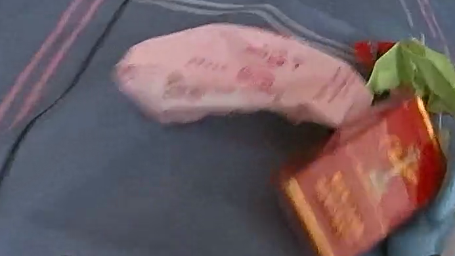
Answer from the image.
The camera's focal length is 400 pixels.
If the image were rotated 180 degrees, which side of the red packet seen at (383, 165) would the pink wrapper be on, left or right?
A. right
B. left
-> A
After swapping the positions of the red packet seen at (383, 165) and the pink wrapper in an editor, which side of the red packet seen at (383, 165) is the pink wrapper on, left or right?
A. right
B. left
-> A
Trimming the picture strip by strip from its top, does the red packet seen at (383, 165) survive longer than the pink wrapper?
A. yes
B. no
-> A
